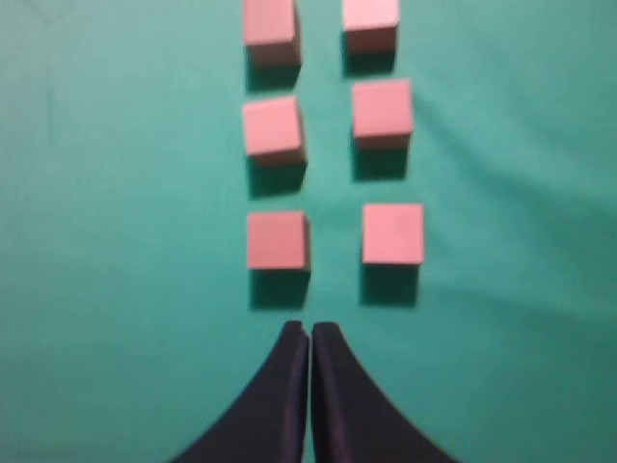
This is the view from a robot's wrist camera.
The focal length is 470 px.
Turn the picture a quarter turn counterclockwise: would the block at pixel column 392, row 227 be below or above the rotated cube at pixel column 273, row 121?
above
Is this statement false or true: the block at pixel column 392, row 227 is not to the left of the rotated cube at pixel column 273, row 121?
true
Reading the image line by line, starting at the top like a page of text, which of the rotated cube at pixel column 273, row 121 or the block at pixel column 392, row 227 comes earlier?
the rotated cube
